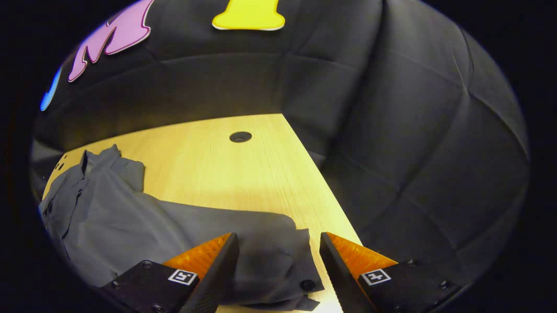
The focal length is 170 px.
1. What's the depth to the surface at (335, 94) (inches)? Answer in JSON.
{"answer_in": 17.7}
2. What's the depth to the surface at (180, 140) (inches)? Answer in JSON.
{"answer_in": 14.5}
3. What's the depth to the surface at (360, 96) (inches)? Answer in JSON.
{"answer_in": 15.7}
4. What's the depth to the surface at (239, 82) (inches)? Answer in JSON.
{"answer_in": 15.8}
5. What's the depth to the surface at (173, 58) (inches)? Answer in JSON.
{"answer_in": 11.0}
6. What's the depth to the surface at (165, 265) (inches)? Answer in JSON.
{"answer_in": 2.6}
